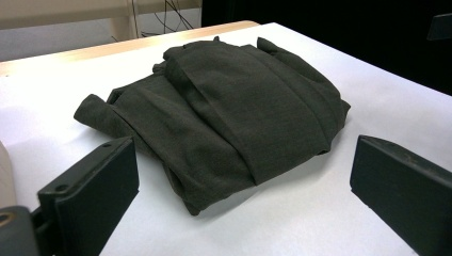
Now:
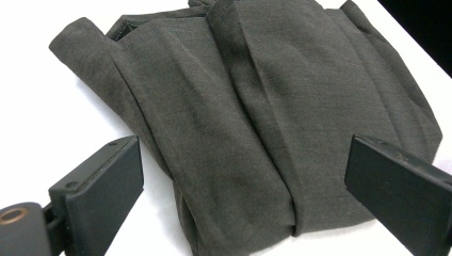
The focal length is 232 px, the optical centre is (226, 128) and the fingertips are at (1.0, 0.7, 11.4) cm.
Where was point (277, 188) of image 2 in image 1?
[226, 148]
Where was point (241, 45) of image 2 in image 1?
[186, 81]
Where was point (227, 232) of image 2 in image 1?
[201, 180]
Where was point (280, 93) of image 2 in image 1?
[216, 98]
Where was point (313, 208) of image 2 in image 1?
[256, 155]
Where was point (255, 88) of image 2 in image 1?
[201, 101]
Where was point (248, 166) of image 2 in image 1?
[205, 140]
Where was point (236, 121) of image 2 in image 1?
[193, 121]
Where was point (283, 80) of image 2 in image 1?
[214, 90]
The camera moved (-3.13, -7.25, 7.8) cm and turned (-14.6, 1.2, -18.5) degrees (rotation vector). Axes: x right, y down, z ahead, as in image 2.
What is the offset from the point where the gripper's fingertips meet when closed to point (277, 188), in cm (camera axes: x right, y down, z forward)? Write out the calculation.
Match in image 1: (226, 148)
Lens distortion: small
Corrected for the turn = (226, 148) rotated by (14.6, -1.2, 18.5) degrees = (224, 88)
Disparity in y = 88 − 188 = -100 px
Pixels from centre = 88 − 128 = -40 px
Depth = (focal length × move down − pixels from centre × move ahead) ÷ disparity = (232 × (-7.25) − (-40) × 7.8) ÷ (-100) = (-1682 − (-312)) ÷ (-100) = -1370 ÷ (-100) = 13.7 cm
Right of the camera = (x − centre x) × depth ÷ focal length = (277 − 226) × 13.7 ÷ 232 = 3.0 cm
Down from the camera = (y − centre y) × depth ÷ focal length = (188 − 128) × 13.7 ÷ 232 = 3.5 cm
Offset = (right, down, depth) − fingertips = (3.0, 3.5, 13.7) − (1.0, 0.7, 11.4) = (2.0, 2.8, 2.3) cm
Would closing now pinch that exact spot? no
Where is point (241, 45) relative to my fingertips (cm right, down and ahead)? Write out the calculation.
Match in image 1: (186, 81)
Lens distortion: small
Corrected for the turn = (186, 81) rotated by (14.6, -1.2, 18.5) degrees = (206, 3)
Disparity in y = 3 − 45 = -42 px
Pixels from centre = 3 − 128 = -125 px
Depth = (focal length × move down − pixels from centre × move ahead) ÷ disparity = (232 × (-7.25) − (-125) × 7.8) ÷ (-42) = (-1682 − (-975)) ÷ (-42) = -707 ÷ (-42) = 16.8 cm
Right of the camera = (x − centre x) × depth ÷ focal length = (241 − 226) × 16.8 ÷ 232 = 1.1 cm
Down from the camera = (y − centre y) × depth ÷ focal length = (45 − 128) × 16.8 ÷ 232 = -6.0 cm
Offset = (right, down, depth) − fingertips = (1.1, -6.0, 16.8) − (1.0, 0.7, 11.4) = (0.1, -6.7, 5.4) cm
Would closing now pinch that exact spot? no
